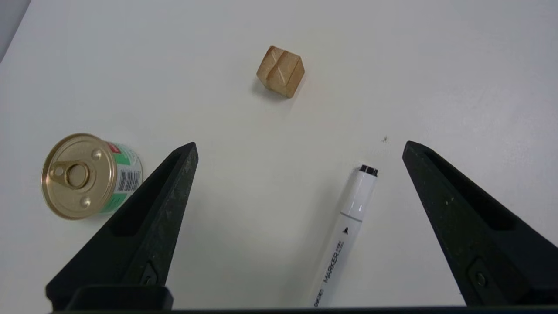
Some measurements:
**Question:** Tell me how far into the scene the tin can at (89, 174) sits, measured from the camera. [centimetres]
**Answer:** It's about 21.6cm away.

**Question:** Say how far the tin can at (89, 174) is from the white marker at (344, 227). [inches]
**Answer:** About 7.7in, straight-line.

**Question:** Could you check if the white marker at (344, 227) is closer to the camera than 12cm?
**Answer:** No

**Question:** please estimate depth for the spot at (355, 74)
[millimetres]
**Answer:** 216mm from the camera.

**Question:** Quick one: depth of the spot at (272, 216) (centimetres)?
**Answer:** 21.7cm, roughly.

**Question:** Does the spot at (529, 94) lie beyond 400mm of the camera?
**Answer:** No

